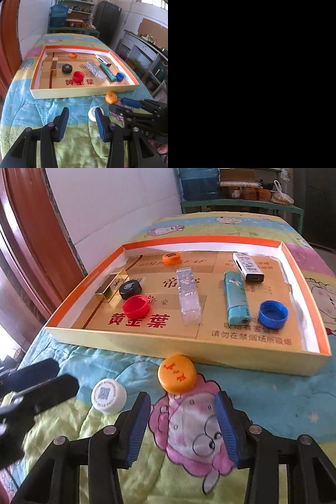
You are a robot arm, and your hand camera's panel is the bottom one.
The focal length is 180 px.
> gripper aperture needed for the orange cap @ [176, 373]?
2.9 cm
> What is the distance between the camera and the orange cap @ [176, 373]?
13.3 cm
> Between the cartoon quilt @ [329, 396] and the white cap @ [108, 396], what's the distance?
18.7 cm
